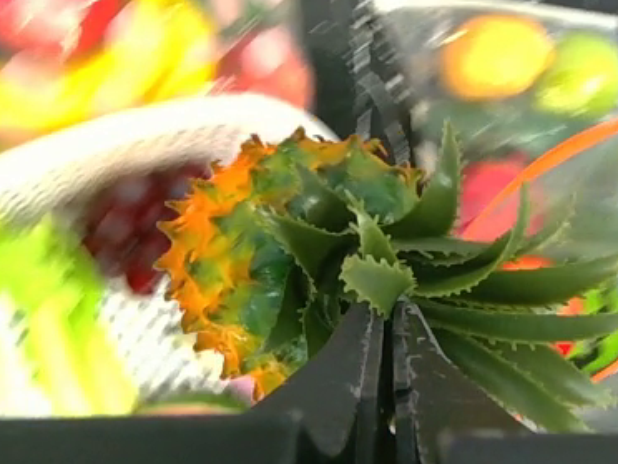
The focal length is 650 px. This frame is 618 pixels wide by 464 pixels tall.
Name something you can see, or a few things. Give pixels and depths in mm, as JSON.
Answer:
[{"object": "basket", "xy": [32, 163], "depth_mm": 339}]

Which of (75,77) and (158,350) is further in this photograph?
(158,350)

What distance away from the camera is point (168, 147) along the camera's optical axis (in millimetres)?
381

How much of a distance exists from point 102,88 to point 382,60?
231 millimetres

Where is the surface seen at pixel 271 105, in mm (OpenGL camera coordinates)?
(-21, 73, -380)

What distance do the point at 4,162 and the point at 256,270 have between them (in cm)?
22.0

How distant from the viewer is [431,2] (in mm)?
517

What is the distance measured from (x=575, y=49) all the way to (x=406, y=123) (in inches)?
5.92

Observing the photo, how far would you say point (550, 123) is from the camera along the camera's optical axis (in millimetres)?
480

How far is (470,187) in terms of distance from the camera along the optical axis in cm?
45.2

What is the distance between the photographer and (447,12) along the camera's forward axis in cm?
51.9

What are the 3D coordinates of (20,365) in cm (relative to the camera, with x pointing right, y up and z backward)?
(-15.6, -7.3, -37.6)

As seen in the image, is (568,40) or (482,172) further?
(568,40)

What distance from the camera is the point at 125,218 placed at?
0.377m

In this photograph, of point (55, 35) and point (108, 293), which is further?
point (108, 293)

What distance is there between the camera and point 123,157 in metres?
0.373

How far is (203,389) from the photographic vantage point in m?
0.421

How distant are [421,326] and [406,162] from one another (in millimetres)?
393
